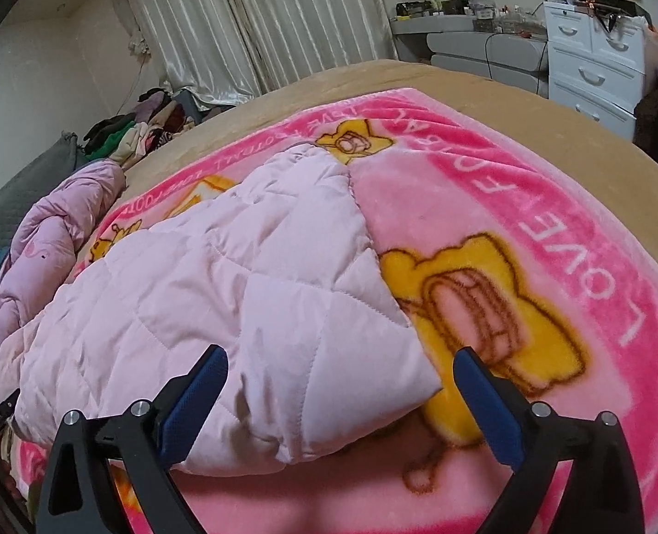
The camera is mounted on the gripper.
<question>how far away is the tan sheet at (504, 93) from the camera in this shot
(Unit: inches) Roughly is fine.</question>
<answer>19 inches</answer>
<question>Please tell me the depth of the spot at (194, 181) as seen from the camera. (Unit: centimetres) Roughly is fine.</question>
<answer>62 centimetres</answer>
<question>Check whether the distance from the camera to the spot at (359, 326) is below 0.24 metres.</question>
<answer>Yes</answer>
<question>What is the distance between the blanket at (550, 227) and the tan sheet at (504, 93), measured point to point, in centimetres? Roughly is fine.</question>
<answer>51 centimetres</answer>
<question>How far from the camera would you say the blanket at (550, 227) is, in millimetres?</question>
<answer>208 millimetres</answer>
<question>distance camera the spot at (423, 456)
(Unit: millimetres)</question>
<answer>134 millimetres</answer>
